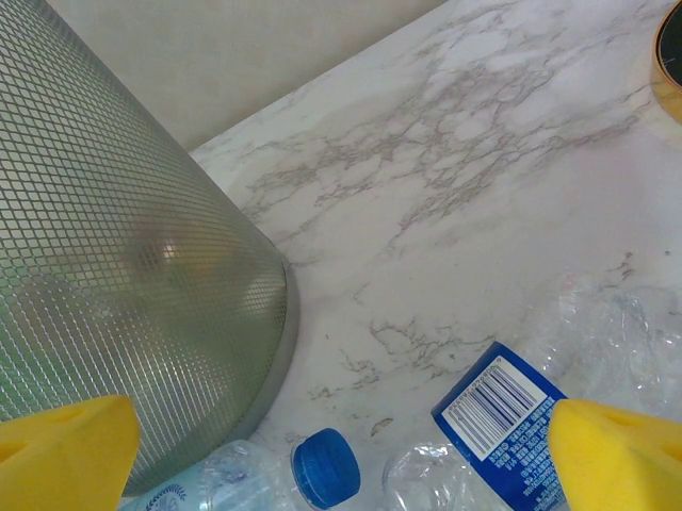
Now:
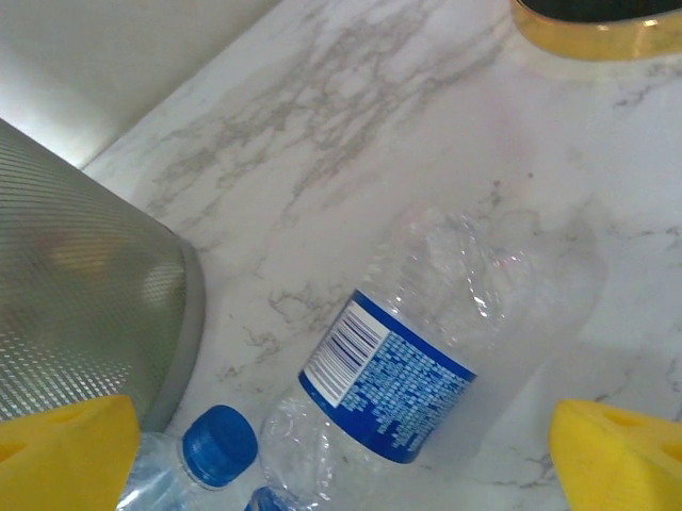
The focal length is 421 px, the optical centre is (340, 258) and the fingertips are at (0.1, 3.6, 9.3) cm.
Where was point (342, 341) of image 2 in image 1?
[491, 395]
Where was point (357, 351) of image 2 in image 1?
[509, 410]
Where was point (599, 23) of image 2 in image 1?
out of view
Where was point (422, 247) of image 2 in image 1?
[579, 314]
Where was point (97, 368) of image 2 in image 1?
[200, 369]
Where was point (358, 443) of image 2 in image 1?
[503, 501]
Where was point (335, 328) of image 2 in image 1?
[479, 379]
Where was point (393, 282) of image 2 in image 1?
[546, 344]
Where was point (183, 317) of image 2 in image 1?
[283, 331]
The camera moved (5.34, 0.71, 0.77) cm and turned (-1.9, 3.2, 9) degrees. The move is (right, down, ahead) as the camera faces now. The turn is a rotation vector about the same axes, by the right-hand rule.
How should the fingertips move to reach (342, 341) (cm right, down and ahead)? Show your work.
Same point in image 1: (491, 395)
Lens distortion: small
With the camera's turn undone = (491, 395) rotated by (1.9, -3.2, -9) degrees = (482, 355)
Shift in x = 482 - 342 = 140 px
Pixels from centre = 482 - 340 = 142 px
Depth = (focal length * move right - pixels from centre * move ahead) / shift = (421 * 5.34 - 142 * 0.77) / 140 = (2248.14 - 109.34) / 140 = 2138.8 / 140 = 15.3 cm
Right of the camera = (x - centre x) * depth / focal length = (342 - 340) * 15.3 / 421 = 0.1 cm
Down from the camera = (y - centre y) * depth / focal length = (341 - 258) * 15.3 / 421 = 3.0 cm
Offset = (right, down, depth) - fingertips = (0.1, 3.0, 15.3) - (0.1, 3.6, 9.3) = (0.0, -0.6, 6.0) cm
Is that point where the fingertips would close? no
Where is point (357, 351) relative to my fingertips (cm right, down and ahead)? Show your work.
Same point in image 1: (509, 410)
Lens distortion: small
With the camera's turn undone = (509, 410) rotated by (1.9, -3.2, -9) degrees = (501, 366)
Shift in x = 501 - 357 = 144 px
Pixels from centre = 501 - 340 = 161 px
Depth = (focal length * move right - pixels from centre * move ahead) / shift = (421 * 5.34 - 161 * 0.77) / 144 = (2248.14 - 123.97) / 144 = 2124.17 / 144 = 14.8 cm
Right of the camera = (x - centre x) * depth / focal length = (357 - 340) * 14.8 / 421 = 0.6 cm
Down from the camera = (y - centre y) * depth / focal length = (351 - 258) * 14.8 / 421 = 3.3 cm
Offset = (right, down, depth) - fingertips = (0.6, 3.3, 14.8) - (0.1, 3.6, 9.3) = (0.5, -0.3, 5.5) cm
Is that point where the fingertips would close? no
